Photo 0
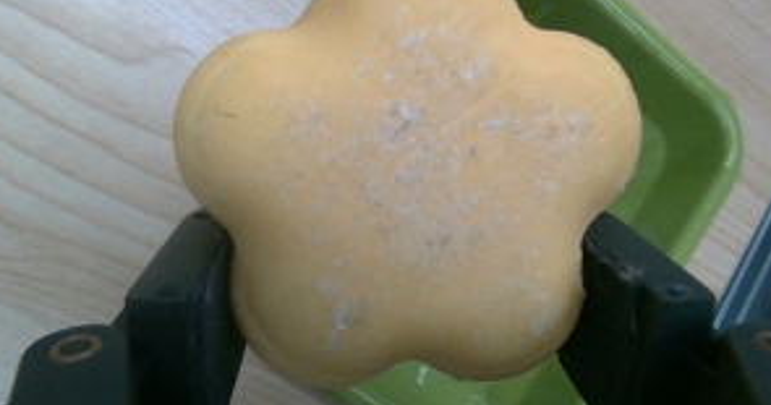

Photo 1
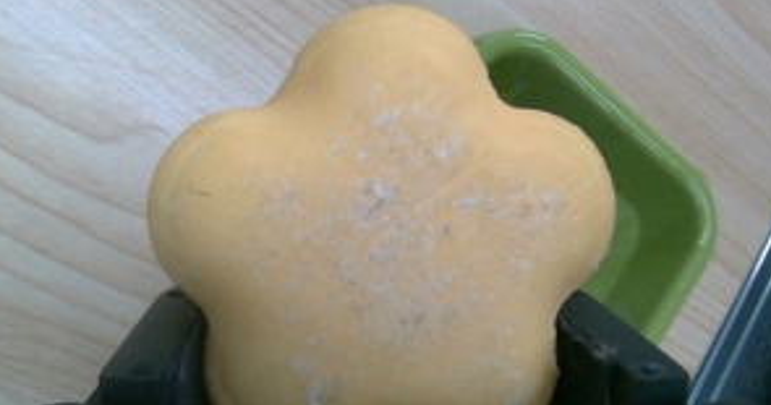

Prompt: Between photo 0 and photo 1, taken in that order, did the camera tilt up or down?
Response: up

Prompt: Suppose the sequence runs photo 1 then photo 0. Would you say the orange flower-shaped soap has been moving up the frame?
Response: yes

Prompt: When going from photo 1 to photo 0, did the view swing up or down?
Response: down

